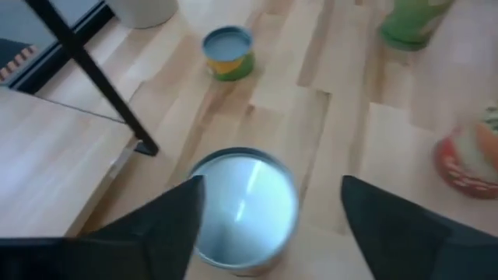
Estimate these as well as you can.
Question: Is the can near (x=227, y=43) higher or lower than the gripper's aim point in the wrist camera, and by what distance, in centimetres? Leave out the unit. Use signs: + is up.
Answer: 6.5

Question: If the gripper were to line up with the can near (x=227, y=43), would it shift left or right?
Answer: left

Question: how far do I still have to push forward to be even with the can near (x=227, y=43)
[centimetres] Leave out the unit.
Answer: 23.3

